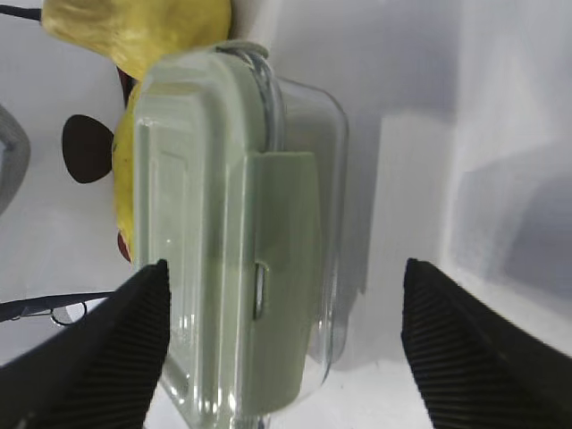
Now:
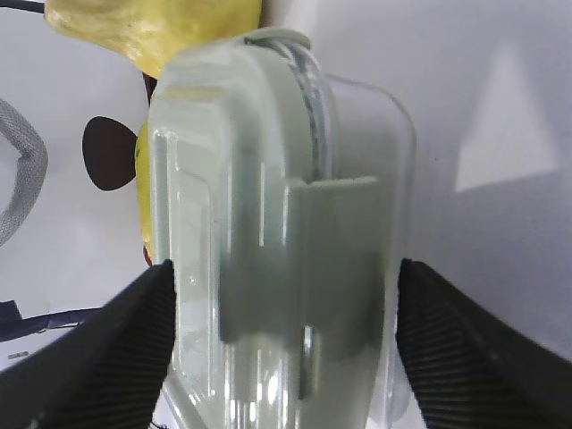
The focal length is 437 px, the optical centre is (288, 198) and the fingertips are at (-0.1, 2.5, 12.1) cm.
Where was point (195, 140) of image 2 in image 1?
[174, 126]
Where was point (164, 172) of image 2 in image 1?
[147, 154]
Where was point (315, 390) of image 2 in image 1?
[265, 314]
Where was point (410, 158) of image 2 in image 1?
[344, 145]
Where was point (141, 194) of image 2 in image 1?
[117, 185]
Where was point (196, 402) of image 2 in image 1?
[171, 347]
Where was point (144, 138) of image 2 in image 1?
[122, 131]
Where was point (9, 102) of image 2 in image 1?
out of view
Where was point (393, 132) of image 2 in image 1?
[331, 124]
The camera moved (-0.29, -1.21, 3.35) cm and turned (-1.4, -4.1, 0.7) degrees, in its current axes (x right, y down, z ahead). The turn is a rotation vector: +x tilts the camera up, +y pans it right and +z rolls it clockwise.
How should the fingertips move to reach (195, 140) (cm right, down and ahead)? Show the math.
Match in image 1: (174, 126)
Lens distortion: small
Corrected for the turn = (174, 126) rotated by (1.4, 4.1, -0.7) degrees = (206, 117)
Disparity in y = 117 - 140 = -23 px
Pixels from centre = 117 - 198 = -81 px
Depth = (focal length * move down - pixels from centre * move ahead) / disparity = (437 * (-1.21) - (-81) * 3.35) / (-23) = (-528.77 - (-271.35)) / (-23) = -257.42 / (-23) = 11.2 cm
Right of the camera = (x - centre x) * depth / focal length = (195 - 288) * 11.2 / 437 = -2.4 cm
Down from the camera = (y - centre y) * depth / focal length = (140 - 198) * 11.2 / 437 = -1.5 cm
From the fingertips = (right, down, depth) - fingertips = (-2.4, -1.5, 11.2) - (-0.1, 2.5, 12.1) = (-2.3, -4.0, -0.9) cm
Would the fingertips close on that exact spot? no
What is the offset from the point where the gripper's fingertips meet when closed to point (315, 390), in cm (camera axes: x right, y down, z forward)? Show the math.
Match in image 1: (265, 314)
Lens distortion: small
Corrected for the turn = (265, 314) rotated by (1.4, 4.1, -0.7) degrees = (298, 303)
Disparity in y = 303 - 390 = -87 px
Pixels from centre = 303 - 198 = 105 px
Depth = (focal length * move down - pixels from centre * move ahead) / disparity = (437 * (-1.21) - 105 * 3.35) / (-87) = (-528.77 - 351.75) / (-87) = -880.52 / (-87) = 10.1 cm
Right of the camera = (x - centre x) * depth / focal length = (315 - 288) * 10.1 / 437 = 0.6 cm
Down from the camera = (y - centre y) * depth / focal length = (390 - 198) * 10.1 / 437 = 4.4 cm
From the fingertips = (right, down, depth) - fingertips = (0.6, 4.4, 10.1) - (-0.1, 2.5, 12.1) = (0.7, 1.9, -2.0) cm
Would the fingertips close on that exact spot? maybe
